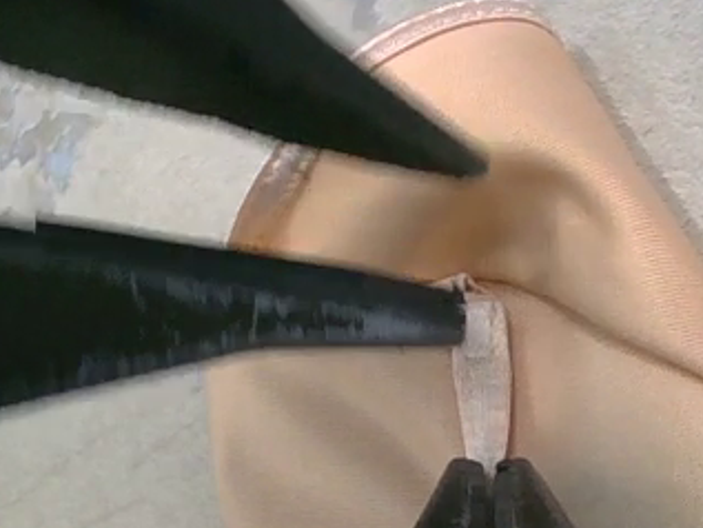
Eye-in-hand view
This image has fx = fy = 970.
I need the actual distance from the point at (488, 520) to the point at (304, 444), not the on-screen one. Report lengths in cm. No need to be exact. approximately 6 cm
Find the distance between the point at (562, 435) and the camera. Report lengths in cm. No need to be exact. approximately 14 cm
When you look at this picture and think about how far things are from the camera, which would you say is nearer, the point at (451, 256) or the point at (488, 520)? the point at (488, 520)
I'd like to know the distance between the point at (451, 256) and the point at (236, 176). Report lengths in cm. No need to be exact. approximately 9 cm
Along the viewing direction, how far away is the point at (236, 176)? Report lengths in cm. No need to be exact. approximately 24 cm
